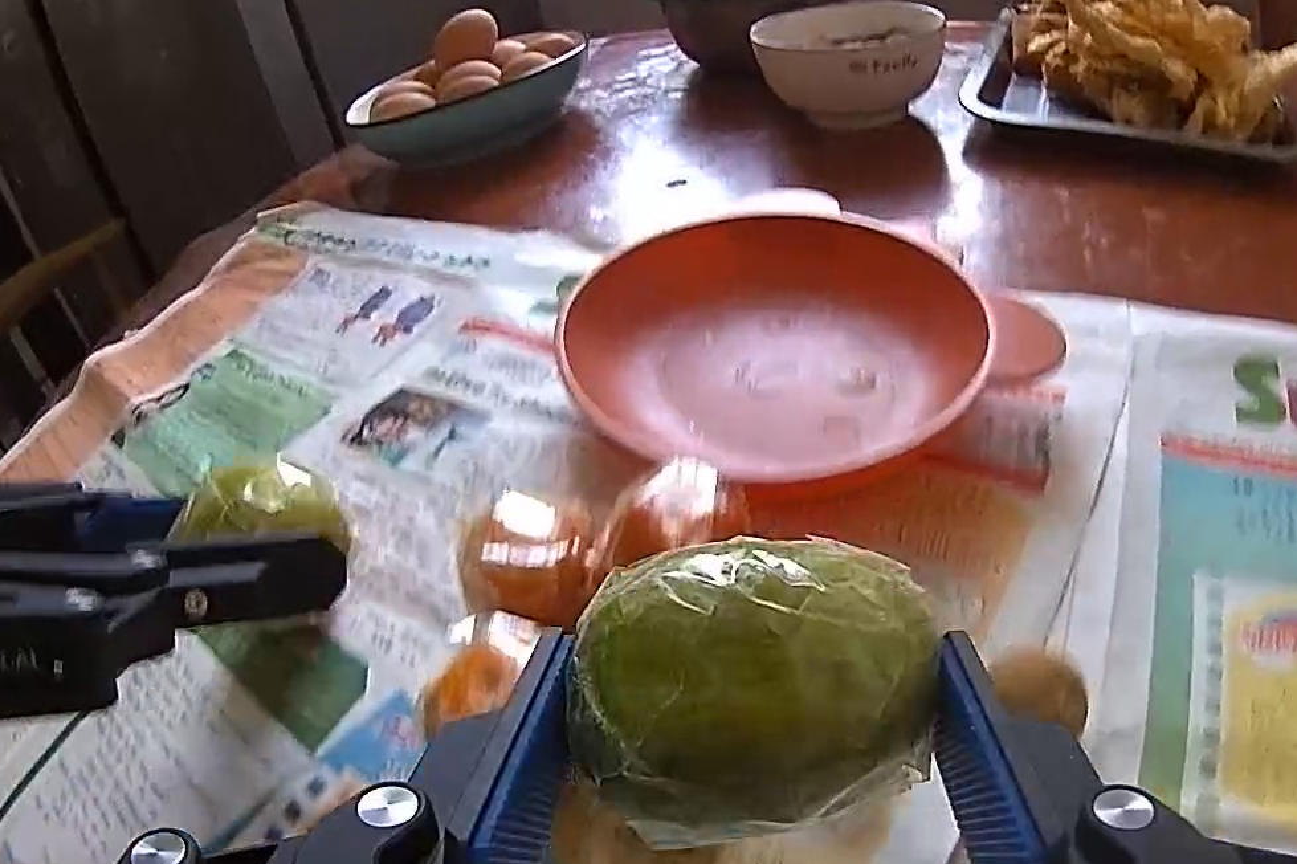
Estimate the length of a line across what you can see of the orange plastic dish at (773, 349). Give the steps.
Physical span ≈ 14.3 cm
Opposite edges: (557, 360), (996, 335)
Span in pixels = √((996 − 557)² + (360 − 335)²) = 440 px
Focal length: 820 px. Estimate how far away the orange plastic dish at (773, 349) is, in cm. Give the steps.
Depth = focal length × physical span / span in pixels = 820 × 14.3 / 440 = 26.6 cm
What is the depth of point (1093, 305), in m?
0.284
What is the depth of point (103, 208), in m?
0.920
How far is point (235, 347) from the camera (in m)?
0.373
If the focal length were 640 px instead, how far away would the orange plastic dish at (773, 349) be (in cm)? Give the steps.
Depth = focal length × physical span / span in pixels = 640 × 14.3 / 440 = 20.8 cm
